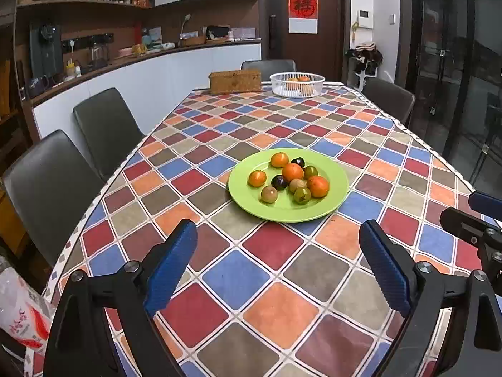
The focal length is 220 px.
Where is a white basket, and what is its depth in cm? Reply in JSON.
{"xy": [297, 84], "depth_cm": 88.7}
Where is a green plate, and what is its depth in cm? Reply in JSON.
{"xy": [331, 205], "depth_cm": 34.4}
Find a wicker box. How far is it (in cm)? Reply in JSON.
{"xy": [235, 81], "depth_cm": 100.1}
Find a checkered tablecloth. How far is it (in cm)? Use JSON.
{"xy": [273, 276], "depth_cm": 25.7}
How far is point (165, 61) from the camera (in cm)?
169.0
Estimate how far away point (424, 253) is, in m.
0.265
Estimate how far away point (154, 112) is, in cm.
153.8
